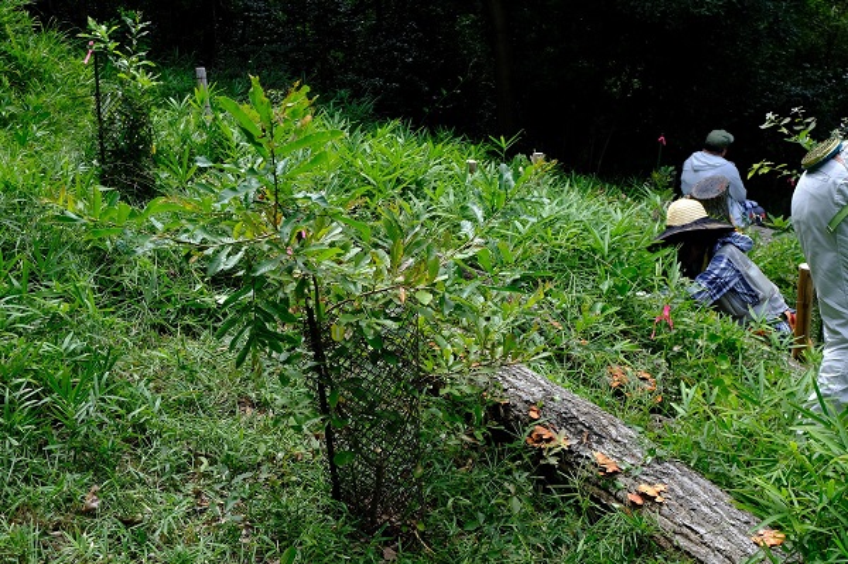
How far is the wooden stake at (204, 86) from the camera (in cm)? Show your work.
Endpoints: (200, 66), (206, 114)
Physical span ≈ 39.1 cm
Span in pixels = √((206 − 200)² + (114 − 66)²) = 48 px
Focal length ≈ 870 px
Distance from the camera = focal length × physical span / span in pixels = 870 × 39.1 / 48 = 708.7 cm
